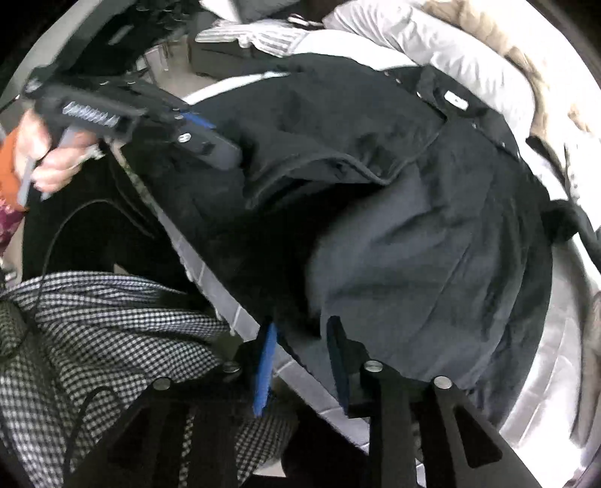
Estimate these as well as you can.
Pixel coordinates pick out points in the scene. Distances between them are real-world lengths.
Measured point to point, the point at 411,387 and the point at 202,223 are 19 centimetres apart.
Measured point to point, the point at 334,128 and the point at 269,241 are 18 centimetres apart.
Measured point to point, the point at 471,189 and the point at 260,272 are 28 centimetres apart.
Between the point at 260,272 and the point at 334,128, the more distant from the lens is the point at 334,128.
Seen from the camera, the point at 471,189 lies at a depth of 23 centimetres.
